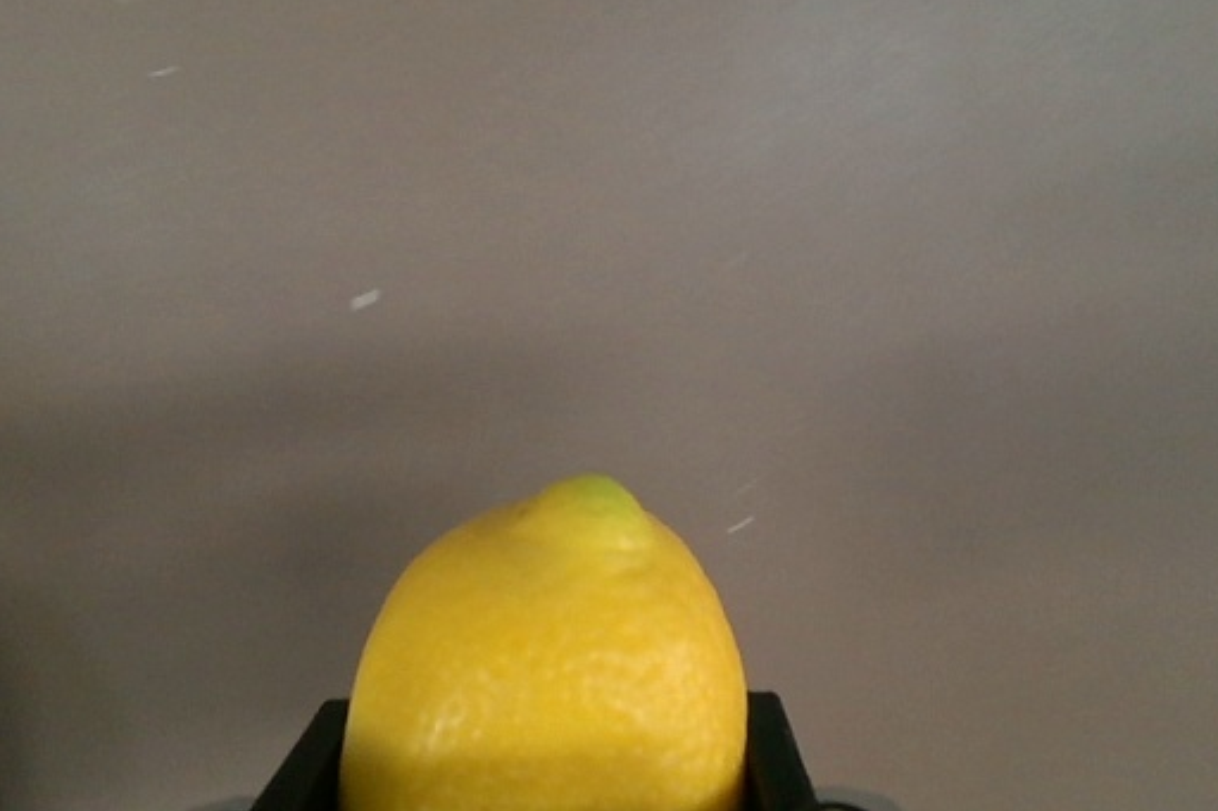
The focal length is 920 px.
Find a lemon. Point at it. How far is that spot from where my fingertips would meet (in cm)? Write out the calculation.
Where the fingertips would meet: pixel (549, 733), depth ≈ 16.4 cm
Lemon: pixel (548, 721), depth ≈ 12.7 cm
Forward = object depth - fingertip depth = 12.7 - 16.4 = -3.7 cm
Right of the fingertips ≈ 0.2 cm
Down from the fingertips ≈ -1.5 cm
Distance = √(forward² + right² + down²) = √((-3.7)² + 0.2² + (-1.5)²) = 4.0 cm
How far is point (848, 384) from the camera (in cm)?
34.2
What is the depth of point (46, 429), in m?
0.34
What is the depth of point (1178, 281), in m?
0.34
